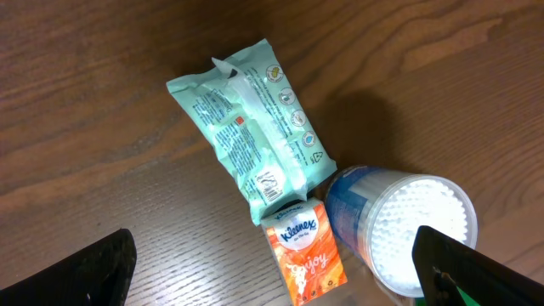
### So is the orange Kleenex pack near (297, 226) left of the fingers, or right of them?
Right.

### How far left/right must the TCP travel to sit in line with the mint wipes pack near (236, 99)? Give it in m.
Left 0.024 m.

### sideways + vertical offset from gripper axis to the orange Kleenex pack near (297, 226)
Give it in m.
Right 0.022 m; down 0.071 m.

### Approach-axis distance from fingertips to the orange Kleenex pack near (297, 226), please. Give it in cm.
About 10.0 cm.

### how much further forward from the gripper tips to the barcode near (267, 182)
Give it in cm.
About 11.7 cm.

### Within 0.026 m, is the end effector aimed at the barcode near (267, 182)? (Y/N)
N.

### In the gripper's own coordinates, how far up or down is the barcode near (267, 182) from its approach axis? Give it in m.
Down 0.041 m.

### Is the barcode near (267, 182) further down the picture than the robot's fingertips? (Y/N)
N.

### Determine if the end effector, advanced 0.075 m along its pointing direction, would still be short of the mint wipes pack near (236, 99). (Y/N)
Y.

